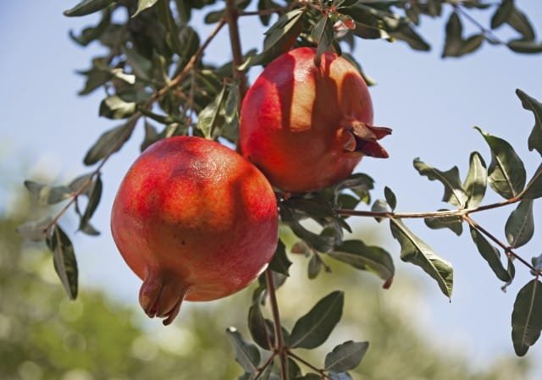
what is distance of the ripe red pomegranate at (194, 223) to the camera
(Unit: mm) Roughly 503mm.
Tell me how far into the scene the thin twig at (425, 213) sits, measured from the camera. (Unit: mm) Roughly 561mm.
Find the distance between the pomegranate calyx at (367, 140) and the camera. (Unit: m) Roughly 0.538m.
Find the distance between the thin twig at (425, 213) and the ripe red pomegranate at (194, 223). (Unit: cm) Roughly 13.3cm.
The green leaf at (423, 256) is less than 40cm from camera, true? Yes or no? No.
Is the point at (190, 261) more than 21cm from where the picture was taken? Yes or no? Yes.
